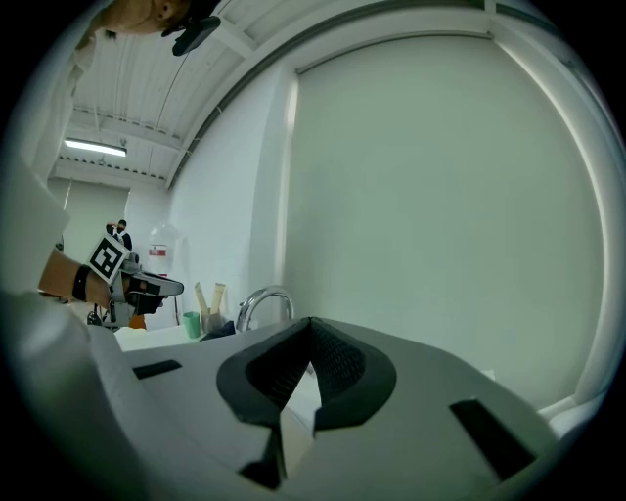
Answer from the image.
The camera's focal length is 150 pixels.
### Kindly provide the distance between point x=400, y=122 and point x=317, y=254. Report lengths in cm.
Roughly 61.1 cm.

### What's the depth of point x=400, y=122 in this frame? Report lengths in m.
Roughly 0.414 m.

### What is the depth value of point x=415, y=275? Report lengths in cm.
The depth is 37.6 cm.

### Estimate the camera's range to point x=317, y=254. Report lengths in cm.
Maybe 55.3 cm.

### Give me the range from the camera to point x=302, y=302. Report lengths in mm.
Its depth is about 567 mm.

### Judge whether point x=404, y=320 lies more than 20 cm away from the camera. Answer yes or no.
yes

